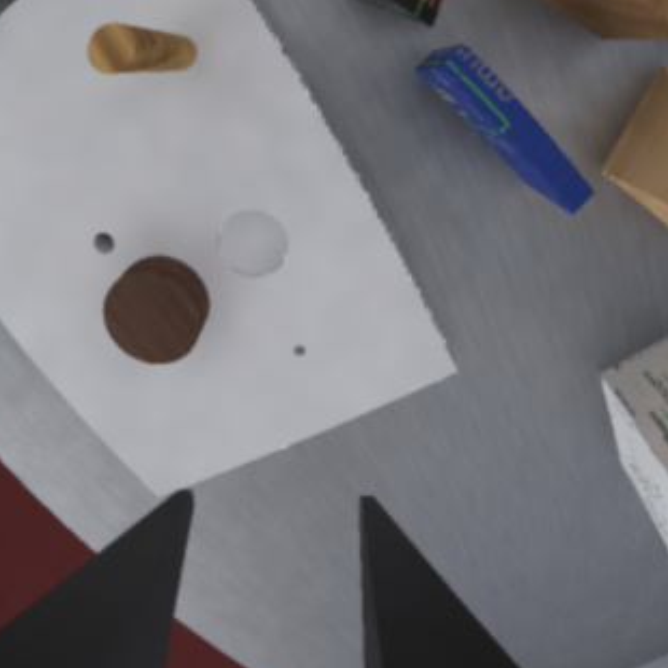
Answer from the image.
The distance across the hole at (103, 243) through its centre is 8 mm.
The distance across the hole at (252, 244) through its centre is 24 mm.
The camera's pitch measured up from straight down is 29°.
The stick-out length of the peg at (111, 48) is 53 mm.
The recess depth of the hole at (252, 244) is 4 mm.
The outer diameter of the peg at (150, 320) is 35 mm.
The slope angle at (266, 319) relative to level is 0°.
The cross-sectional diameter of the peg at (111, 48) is 12 mm.
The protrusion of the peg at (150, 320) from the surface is 15 mm.
